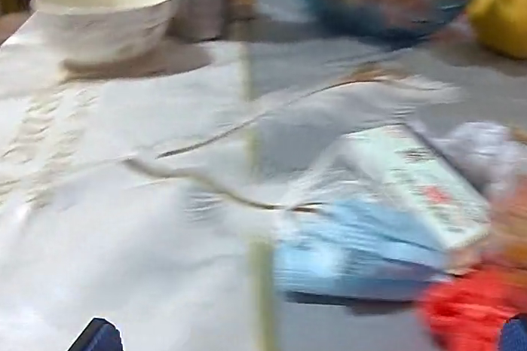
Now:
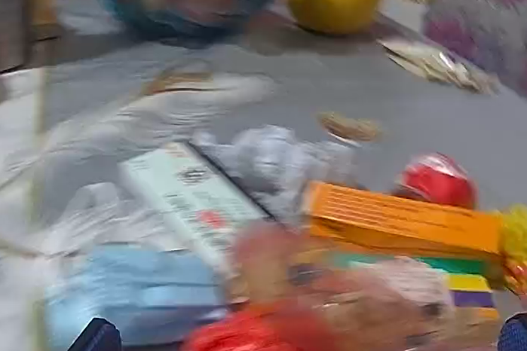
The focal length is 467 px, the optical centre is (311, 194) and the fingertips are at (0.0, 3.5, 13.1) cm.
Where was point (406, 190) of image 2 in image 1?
out of view
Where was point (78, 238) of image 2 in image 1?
[302, 194]
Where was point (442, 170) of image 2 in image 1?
out of view
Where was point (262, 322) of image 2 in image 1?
[498, 285]
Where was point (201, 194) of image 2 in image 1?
[424, 172]
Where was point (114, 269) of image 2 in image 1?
[363, 218]
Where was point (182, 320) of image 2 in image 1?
[411, 279]
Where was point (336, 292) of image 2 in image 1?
out of view
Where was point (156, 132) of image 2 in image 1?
[365, 116]
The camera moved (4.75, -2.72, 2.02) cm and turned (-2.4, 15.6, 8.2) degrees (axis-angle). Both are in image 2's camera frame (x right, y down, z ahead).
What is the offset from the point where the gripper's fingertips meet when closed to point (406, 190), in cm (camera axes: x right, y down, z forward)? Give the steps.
Match in image 1: out of view, so can't triangulate
Estimated depth: about 27.0 cm
Right of the camera = (x - centre x) * depth / focal length = (406 - 311) * 27.0 / 467 = 5.5 cm
Down from the camera = (y - centre y) * depth / focal length = (190 - 194) * 27.0 / 467 = -0.2 cm
Offset = (right, down, depth) - fingertips = (5.5, -0.2, 27.0) - (0.0, 3.5, 13.1) = (5.5, -3.7, 13.9) cm
Between the fingers? no
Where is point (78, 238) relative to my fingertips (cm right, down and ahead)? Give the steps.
Match in image 1: (302, 194)
Lens distortion: too large to triangulate
Estimated depth: about 22.4 cm
Right of the camera: about -12.3 cm
Down from the camera: about 2.3 cm
Offset = (right, down, depth) - fingertips = (-12.3, 2.3, 22.4) - (0.0, 3.5, 13.1) = (-12.3, -1.2, 9.3) cm
Between the fingers? no
